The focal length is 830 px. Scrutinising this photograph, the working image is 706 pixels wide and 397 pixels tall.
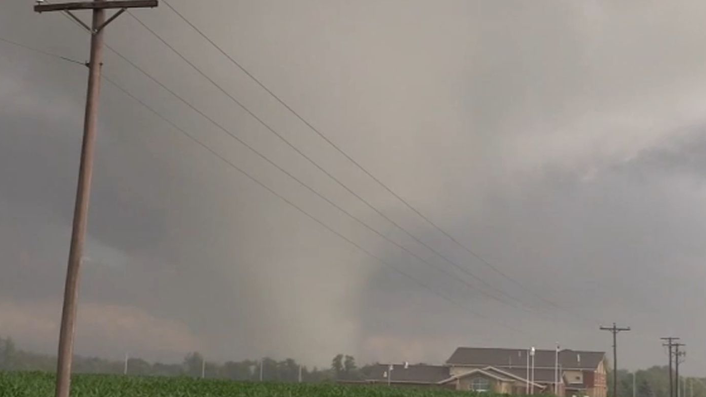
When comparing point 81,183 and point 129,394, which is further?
point 129,394

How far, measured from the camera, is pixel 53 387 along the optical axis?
32.8 meters

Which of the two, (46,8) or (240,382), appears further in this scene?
(240,382)

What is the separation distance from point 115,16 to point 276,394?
92.9 feet

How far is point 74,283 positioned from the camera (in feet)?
60.7

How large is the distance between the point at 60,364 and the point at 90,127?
542 cm

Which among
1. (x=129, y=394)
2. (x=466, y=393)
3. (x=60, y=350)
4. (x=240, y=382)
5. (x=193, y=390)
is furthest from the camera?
(x=466, y=393)

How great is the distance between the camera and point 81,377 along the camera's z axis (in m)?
46.7

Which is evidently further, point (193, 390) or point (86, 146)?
point (193, 390)

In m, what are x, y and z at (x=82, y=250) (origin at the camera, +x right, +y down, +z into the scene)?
(-6.12, 1.18, 18.83)

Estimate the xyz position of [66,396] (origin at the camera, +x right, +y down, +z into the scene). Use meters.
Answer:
(-6.37, 4.41, 18.56)

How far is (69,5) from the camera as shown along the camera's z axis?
20192 millimetres

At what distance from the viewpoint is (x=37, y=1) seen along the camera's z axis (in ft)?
66.3

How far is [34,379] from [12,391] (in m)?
6.31

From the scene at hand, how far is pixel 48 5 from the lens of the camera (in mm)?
20181

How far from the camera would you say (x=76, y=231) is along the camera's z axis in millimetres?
18836

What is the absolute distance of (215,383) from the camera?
48908 mm

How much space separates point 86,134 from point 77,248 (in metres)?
2.70

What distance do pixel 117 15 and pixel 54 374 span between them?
1074 inches

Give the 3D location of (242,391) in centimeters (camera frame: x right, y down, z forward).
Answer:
(-565, 991, 4261)

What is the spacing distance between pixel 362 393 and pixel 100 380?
17692 millimetres

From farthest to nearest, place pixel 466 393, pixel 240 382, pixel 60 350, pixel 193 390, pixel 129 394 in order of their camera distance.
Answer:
pixel 466 393
pixel 240 382
pixel 193 390
pixel 129 394
pixel 60 350

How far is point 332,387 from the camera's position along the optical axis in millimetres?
58432
